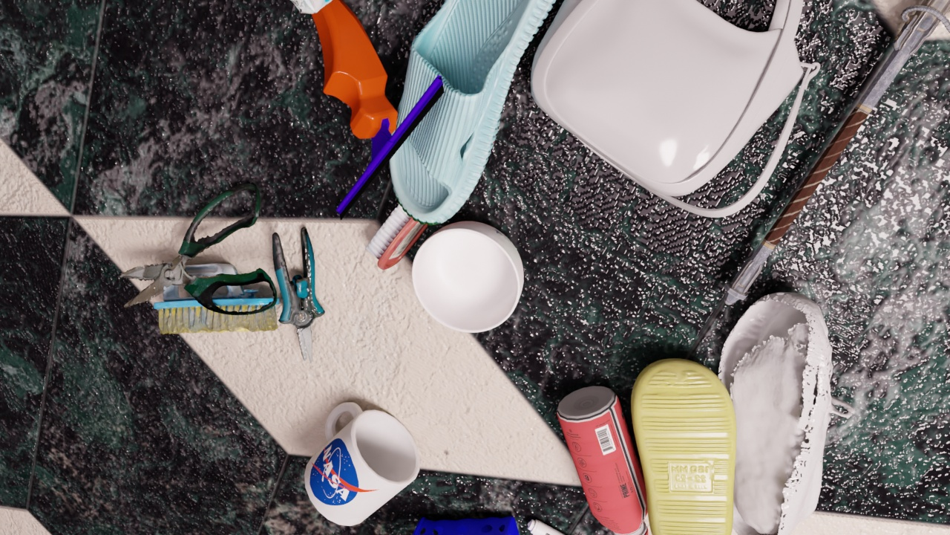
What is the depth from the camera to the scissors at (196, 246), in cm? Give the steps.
Edges: (121, 276), (267, 277)
Real span across the line of sight ~ 15.3 cm
Apparent span = sqrt((267 - 121)**2 + (277 - 276)**2) = 146 px
Focal length ~ 680 px
Depth = focal length * real span / apparent span = 680 * 15.3 / 146 = 71.3 cm
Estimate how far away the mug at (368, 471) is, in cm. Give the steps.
Edges: (308, 498), (401, 423)
Real span across the line of sight ~ 13.2 cm
Apparent span = sqrt((401 - 308)**2 + (498 - 423)**2) = 119 px
Depth = focal length * real span / apparent span = 680 * 13.2 / 119 = 75.4 cm
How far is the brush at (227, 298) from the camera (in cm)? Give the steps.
Edges: (153, 305), (277, 301)
Real span across the line of sight ~ 13.4 cm
Apparent span = sqrt((277 - 153)**2 + (305 - 301)**2) = 124 px
Depth = focal length * real span / apparent span = 680 * 13.4 / 124 = 73.5 cm
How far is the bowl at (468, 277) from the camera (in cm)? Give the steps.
Edges: (411, 275), (524, 276)
Real span across the line of sight ~ 10.8 cm
Apparent span = sqrt((524 - 411)**2 + (276 - 275)**2) = 113 px
Depth = focal length * real span / apparent span = 680 * 10.8 / 113 = 65.0 cm
